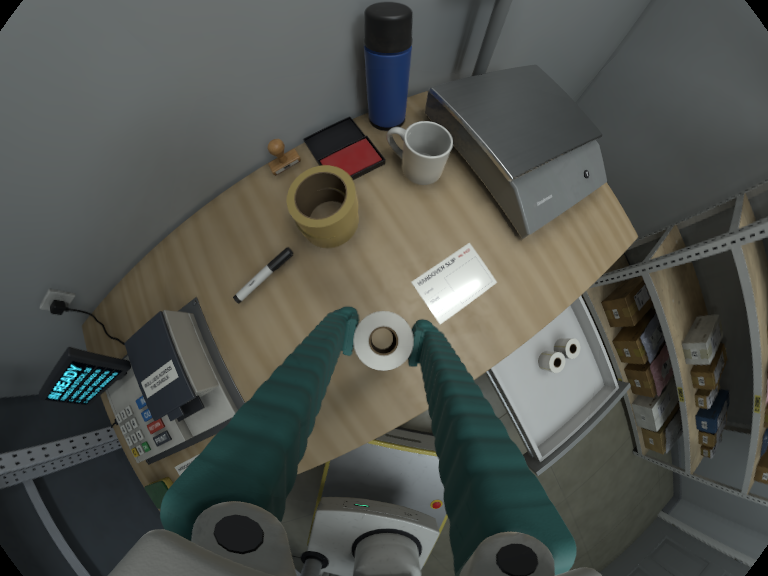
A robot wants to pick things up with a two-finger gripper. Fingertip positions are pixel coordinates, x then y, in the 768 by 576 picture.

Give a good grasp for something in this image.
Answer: [[400, 144], [451, 156]]

